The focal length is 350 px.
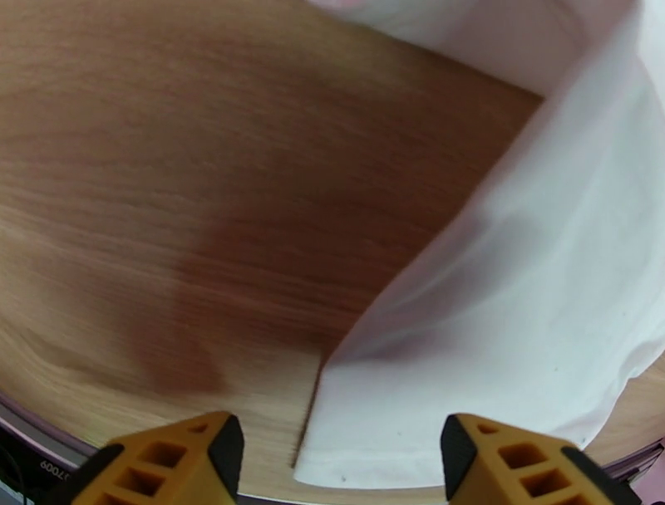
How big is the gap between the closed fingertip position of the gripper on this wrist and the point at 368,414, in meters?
0.026

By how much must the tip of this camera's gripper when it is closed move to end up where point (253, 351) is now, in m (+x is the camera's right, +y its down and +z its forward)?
(-0.027, -0.021, 0.008)

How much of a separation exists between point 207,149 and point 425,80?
0.059 metres

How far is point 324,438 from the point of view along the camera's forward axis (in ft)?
0.374

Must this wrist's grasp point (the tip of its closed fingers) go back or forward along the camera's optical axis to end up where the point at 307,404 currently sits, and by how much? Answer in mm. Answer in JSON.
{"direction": "forward", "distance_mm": 18}

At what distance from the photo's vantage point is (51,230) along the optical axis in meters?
0.075

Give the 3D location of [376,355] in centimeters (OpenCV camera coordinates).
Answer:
(1.2, 3.0, 10.6)

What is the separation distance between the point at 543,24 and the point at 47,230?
0.560ft

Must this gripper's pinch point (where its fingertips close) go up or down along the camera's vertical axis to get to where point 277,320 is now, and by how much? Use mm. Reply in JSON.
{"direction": "up", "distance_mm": 31}

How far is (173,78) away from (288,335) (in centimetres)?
7.7

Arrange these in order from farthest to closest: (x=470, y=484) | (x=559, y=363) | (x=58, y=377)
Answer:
(x=559, y=363)
(x=58, y=377)
(x=470, y=484)

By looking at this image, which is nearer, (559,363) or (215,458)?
(215,458)

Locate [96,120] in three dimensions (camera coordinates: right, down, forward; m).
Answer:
(-0.064, -0.037, 0.069)

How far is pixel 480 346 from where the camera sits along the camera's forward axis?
0.371 ft

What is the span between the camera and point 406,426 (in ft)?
0.393

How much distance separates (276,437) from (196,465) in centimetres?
5.4

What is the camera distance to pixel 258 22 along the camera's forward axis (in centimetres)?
7.0

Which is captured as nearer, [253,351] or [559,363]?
[253,351]

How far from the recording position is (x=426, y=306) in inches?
4.06

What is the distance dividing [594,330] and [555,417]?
0.178ft

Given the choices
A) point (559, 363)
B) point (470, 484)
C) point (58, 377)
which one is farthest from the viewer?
point (559, 363)

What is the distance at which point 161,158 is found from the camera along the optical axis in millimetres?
77

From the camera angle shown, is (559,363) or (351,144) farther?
(559,363)

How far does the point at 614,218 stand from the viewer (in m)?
0.109

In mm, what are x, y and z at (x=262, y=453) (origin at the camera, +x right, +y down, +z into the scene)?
(-28, 72, 113)

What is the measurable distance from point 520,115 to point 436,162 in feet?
0.113

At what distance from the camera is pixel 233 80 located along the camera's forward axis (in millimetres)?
74
